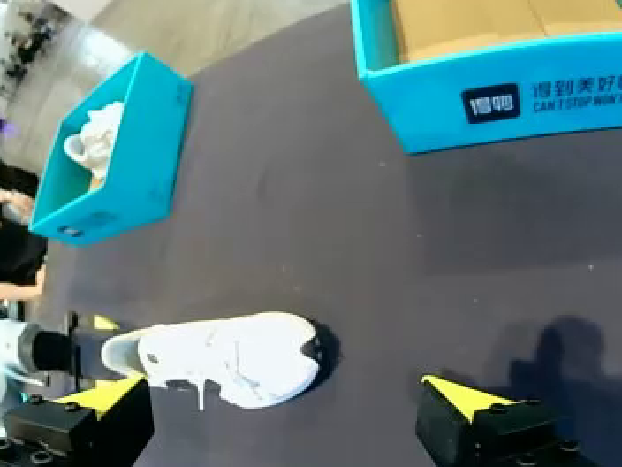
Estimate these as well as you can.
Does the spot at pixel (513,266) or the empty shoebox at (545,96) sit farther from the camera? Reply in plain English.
Of the two, the spot at pixel (513,266) and the empty shoebox at (545,96), the farther is the spot at pixel (513,266).
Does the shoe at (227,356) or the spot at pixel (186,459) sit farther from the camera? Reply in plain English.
Of the two, the shoe at (227,356) and the spot at pixel (186,459), the farther is the spot at pixel (186,459).
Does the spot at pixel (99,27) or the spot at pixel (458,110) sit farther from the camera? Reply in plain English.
Of the two, the spot at pixel (99,27) and the spot at pixel (458,110), the farther is the spot at pixel (99,27).
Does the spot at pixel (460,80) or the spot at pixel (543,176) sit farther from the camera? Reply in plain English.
Of the two, the spot at pixel (460,80) and the spot at pixel (543,176), the farther is the spot at pixel (543,176).
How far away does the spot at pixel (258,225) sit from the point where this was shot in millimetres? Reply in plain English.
By my estimate, the spot at pixel (258,225) is 499 millimetres from the camera.
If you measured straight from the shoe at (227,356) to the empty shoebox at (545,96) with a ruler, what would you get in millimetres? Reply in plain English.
The real-world distance between the shoe at (227,356) and the empty shoebox at (545,96) is approximately 410 millimetres.
